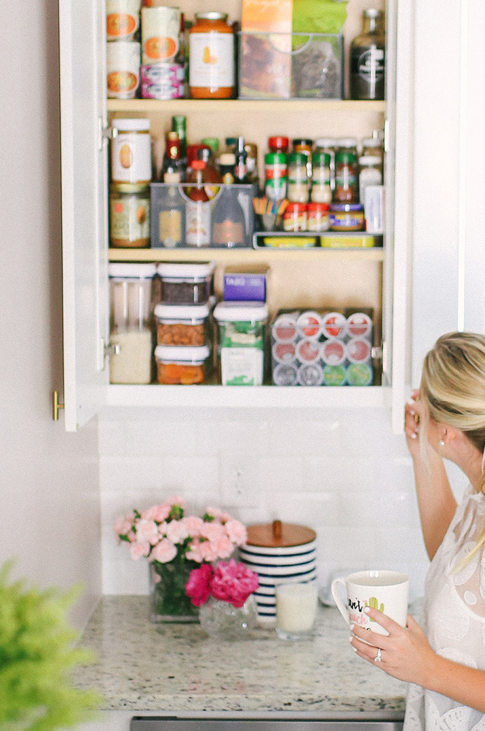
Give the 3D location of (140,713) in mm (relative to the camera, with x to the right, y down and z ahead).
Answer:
(-192, 651, 2195)

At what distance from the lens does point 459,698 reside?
1.74 metres

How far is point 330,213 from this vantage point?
2475 millimetres

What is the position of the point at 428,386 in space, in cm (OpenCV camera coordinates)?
(30, 3, 188)

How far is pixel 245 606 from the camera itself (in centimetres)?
243

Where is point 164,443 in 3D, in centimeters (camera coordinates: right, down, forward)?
(-18, 18, 275)

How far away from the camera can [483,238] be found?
2.62 metres

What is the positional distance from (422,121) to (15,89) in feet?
3.30

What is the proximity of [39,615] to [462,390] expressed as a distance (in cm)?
128

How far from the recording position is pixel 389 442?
2.71 meters

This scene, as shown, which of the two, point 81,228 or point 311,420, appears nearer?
point 81,228

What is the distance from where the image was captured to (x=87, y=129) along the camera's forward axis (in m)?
2.12

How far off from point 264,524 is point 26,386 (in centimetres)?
86

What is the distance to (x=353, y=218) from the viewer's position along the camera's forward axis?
2.46 metres

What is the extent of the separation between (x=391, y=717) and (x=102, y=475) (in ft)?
3.06

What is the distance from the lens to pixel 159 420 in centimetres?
274

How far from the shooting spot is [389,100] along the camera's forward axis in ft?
7.67

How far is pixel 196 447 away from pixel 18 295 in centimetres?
86

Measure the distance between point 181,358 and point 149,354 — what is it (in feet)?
0.25

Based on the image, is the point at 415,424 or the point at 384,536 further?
the point at 384,536
